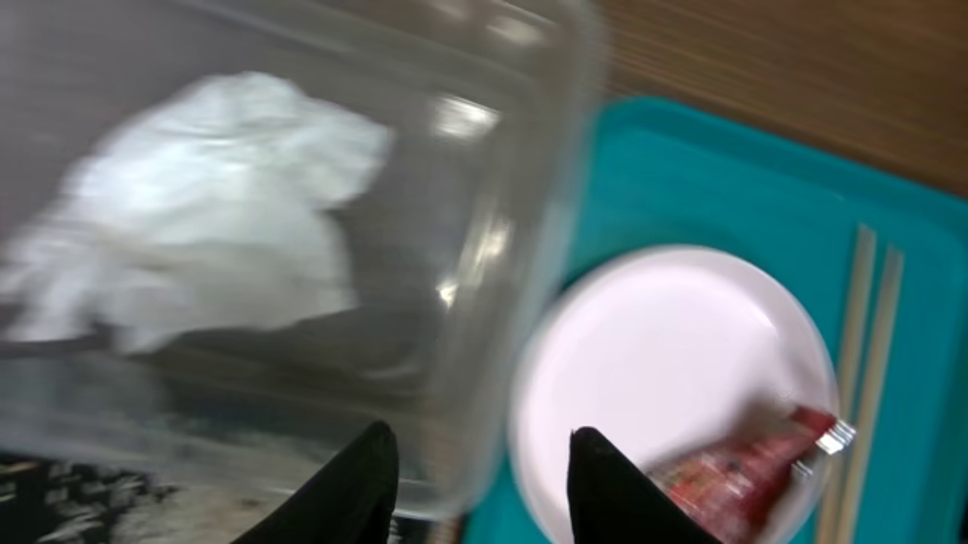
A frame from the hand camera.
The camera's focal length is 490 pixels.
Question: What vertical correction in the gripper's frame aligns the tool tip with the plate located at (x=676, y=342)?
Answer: down by 87 mm

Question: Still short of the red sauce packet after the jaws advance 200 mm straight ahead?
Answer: no

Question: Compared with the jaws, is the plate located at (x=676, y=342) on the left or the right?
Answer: right

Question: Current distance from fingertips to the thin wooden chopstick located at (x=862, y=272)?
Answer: 322 mm

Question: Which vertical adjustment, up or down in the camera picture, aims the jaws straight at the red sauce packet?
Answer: down

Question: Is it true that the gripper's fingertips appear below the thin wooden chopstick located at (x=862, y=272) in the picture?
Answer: yes

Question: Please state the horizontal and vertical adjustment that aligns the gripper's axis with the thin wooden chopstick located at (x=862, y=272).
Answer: right by 239 mm and down by 62 mm

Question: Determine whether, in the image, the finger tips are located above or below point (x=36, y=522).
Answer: above

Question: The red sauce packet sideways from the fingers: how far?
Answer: right by 132 mm

